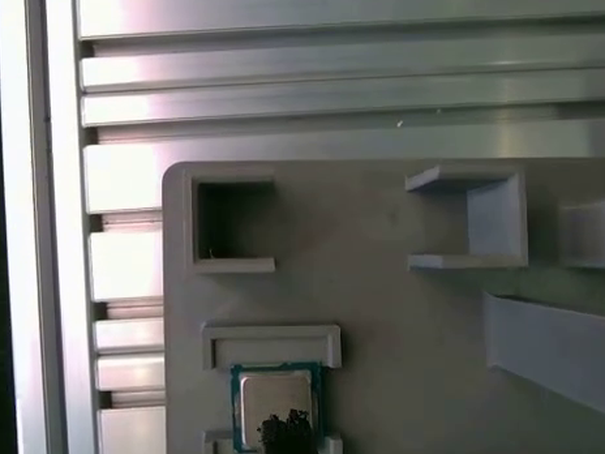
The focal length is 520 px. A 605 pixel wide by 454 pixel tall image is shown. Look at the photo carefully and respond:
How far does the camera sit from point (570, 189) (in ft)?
0.79

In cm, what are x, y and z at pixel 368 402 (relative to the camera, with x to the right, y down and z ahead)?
(2.9, 7.7, 22.8)

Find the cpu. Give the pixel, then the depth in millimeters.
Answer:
[275, 402], 209 millimeters

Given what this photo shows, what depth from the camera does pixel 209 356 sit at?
0.688ft

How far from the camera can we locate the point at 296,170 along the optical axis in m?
0.23

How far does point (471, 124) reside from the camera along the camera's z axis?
0.24 meters

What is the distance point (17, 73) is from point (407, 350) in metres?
0.22

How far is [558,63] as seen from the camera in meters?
0.25

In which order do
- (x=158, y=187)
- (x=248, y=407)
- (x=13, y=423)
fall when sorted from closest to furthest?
(x=248, y=407) < (x=158, y=187) < (x=13, y=423)

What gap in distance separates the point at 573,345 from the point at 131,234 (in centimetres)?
17.8

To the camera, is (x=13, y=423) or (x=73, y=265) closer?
(x=73, y=265)

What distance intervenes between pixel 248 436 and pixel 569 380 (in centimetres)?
12.0

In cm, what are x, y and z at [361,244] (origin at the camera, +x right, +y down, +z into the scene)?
(2.6, 0.8, 23.0)

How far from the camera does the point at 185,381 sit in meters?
0.22

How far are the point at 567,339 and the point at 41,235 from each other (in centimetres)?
21.5

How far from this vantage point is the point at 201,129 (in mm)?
234

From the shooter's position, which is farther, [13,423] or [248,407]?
[13,423]

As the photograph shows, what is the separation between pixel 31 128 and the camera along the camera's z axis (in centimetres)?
22.5
